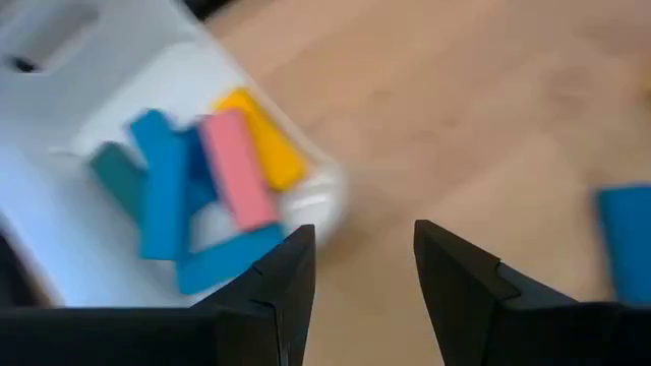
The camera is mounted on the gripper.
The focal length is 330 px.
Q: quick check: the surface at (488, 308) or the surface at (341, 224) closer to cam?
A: The surface at (488, 308)
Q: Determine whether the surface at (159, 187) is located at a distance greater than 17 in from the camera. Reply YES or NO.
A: NO
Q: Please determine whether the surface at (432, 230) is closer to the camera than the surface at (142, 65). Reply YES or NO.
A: YES
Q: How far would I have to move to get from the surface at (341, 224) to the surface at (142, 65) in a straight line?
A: 7.5 in
